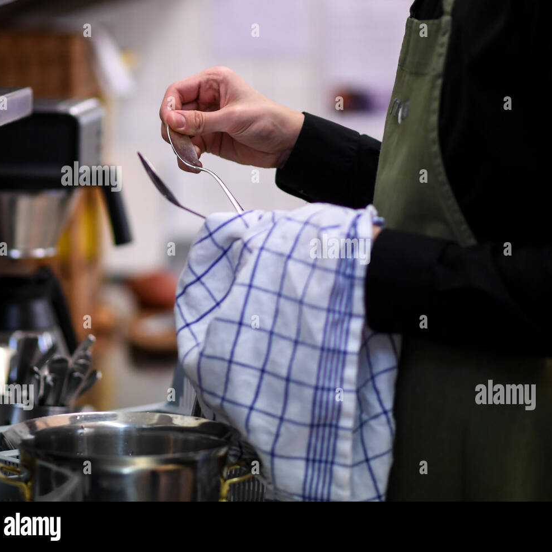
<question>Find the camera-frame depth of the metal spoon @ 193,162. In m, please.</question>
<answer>1.4 metres.</answer>
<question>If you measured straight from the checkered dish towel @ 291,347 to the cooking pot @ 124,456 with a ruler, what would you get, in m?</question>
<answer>0.2 metres.</answer>
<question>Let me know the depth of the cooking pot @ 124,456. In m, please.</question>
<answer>1.2 metres.</answer>
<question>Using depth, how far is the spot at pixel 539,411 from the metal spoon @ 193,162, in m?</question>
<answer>0.5 metres.</answer>
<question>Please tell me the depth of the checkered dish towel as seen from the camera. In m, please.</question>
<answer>1.2 metres.</answer>
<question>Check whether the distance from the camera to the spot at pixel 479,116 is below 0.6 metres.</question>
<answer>No.</answer>
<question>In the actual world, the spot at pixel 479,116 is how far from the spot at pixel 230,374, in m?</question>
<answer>0.4 metres.</answer>
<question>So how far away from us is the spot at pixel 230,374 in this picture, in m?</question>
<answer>1.2 metres.</answer>
